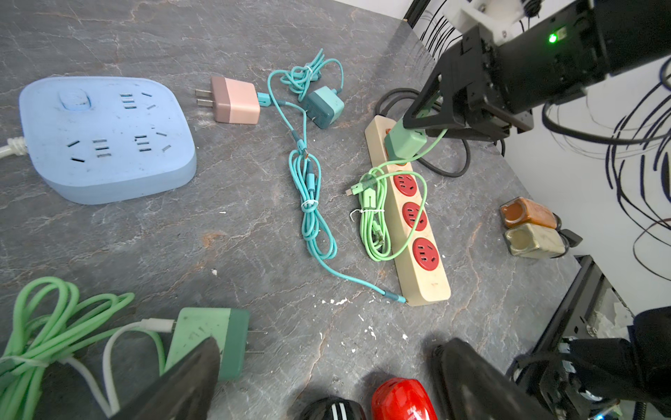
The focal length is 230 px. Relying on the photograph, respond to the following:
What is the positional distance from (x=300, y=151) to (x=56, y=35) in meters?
0.25

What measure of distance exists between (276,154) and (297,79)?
4.80 inches

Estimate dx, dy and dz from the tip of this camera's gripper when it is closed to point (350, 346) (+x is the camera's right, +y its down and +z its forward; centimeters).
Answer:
(1.6, 6.7, 12.4)

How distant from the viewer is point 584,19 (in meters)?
0.16

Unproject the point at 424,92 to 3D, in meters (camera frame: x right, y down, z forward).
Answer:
(0.098, -0.121, 0.252)

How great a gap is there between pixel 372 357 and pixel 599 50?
27.6 centimetres

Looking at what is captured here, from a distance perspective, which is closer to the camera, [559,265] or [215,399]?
[215,399]

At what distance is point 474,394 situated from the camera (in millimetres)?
78

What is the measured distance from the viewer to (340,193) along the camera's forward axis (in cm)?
29.5

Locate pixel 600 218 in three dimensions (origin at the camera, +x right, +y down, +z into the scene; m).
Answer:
(0.556, 0.011, 0.486)

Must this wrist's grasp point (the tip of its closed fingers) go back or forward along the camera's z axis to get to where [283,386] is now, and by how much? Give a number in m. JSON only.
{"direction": "forward", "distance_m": 0.090}

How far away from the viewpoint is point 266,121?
29.3cm

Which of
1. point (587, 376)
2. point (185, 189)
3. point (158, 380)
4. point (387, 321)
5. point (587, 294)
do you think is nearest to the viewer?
point (158, 380)

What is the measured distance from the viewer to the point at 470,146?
0.50 metres

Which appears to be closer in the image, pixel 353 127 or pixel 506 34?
pixel 506 34

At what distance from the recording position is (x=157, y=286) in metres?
0.18

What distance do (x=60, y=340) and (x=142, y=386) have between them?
5.3cm

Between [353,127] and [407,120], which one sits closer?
[407,120]

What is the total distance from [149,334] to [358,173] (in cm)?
26.2

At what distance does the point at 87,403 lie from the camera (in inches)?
5.48

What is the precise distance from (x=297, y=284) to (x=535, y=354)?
0.33 m

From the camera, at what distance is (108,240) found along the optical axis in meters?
0.18

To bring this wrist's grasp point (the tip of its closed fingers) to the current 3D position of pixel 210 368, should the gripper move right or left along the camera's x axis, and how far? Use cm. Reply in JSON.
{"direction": "left", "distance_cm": 4.5}

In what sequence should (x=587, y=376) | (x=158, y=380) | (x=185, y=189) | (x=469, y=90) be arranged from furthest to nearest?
1. (x=587, y=376)
2. (x=185, y=189)
3. (x=469, y=90)
4. (x=158, y=380)

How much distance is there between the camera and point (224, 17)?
1.117 ft

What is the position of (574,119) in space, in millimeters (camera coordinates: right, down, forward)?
(501, -180, 486)

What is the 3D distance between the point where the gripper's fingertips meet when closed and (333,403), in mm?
111
